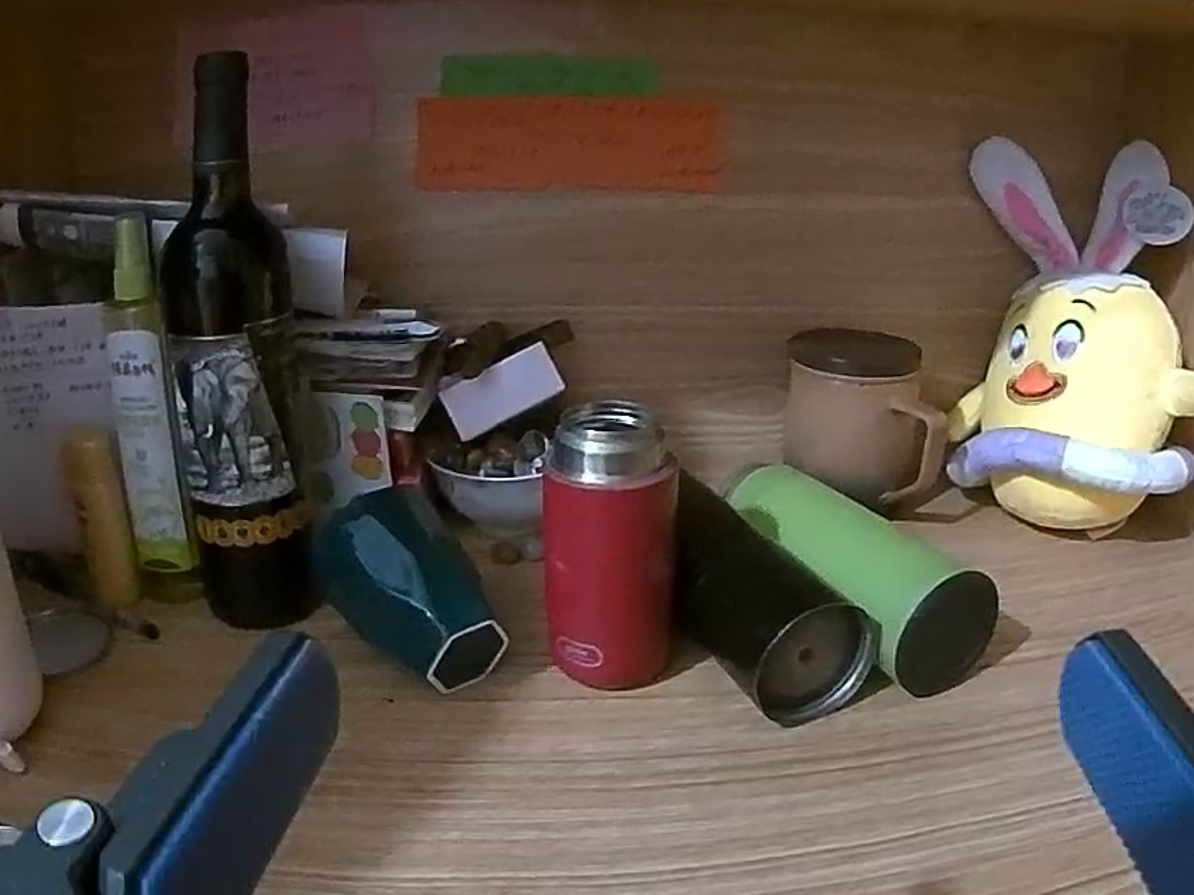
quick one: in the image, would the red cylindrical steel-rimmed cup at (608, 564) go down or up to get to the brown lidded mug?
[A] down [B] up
B
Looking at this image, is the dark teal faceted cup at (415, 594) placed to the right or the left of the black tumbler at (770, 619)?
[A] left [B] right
A
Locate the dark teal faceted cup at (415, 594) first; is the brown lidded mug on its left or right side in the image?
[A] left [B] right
B
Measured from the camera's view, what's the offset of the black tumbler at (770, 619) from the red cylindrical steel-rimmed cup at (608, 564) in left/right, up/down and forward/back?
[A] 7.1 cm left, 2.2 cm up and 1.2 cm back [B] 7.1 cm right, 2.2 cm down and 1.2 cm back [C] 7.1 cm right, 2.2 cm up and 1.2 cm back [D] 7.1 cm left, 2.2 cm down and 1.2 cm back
B
